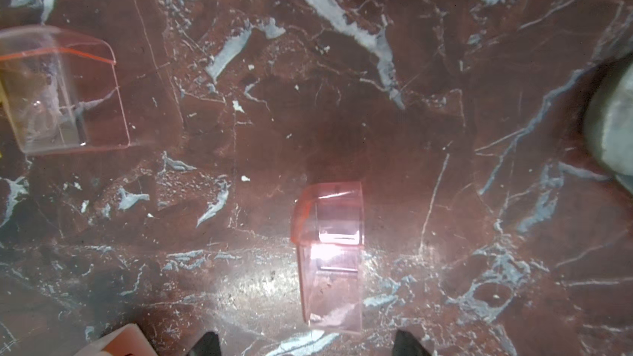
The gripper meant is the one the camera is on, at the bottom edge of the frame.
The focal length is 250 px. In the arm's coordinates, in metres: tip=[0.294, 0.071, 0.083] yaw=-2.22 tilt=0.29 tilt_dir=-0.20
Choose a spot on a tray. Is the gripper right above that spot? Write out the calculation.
Tray: at (331, 259)
Where the gripper would land: (321, 259)
Error right in the picture ≈ 0.006 m
Error up in the picture ≈ 0.000 m
Picture right, in the arm's axes = (cos(yaw), sin(yaw)) = (cos(-2.22), sin(-2.22)) = (-0.605, -0.797)
Picture up, in the arm's axes = (-sin(yaw), cos(yaw)) = (0.797, -0.605)
Move = error right · picture right + error up · picture up = 0.006 · (-0.605, -0.797) + 0.000 · (0.797, -0.605) = (-0.004, -0.005) m
Target = tip + move = (0.294, 0.071) + (-0.004, -0.005) = (0.290, 0.066) m
Distance to move = √((-0.004)² + (-0.005)²) = 0.006 m
Lined up (within 0.02 m)? 0.006 < 0.02, so yes
